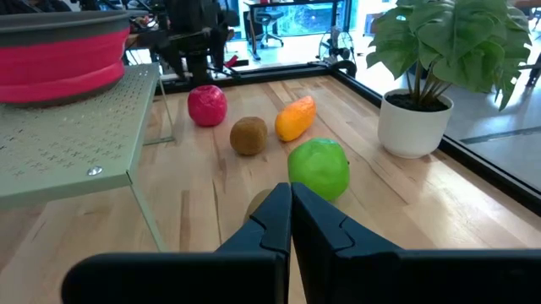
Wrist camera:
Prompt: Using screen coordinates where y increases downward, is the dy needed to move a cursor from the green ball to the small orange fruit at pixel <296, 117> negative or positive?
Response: Negative

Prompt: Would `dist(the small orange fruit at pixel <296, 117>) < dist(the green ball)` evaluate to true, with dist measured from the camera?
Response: No

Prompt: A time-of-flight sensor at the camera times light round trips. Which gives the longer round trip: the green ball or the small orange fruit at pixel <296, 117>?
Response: The small orange fruit

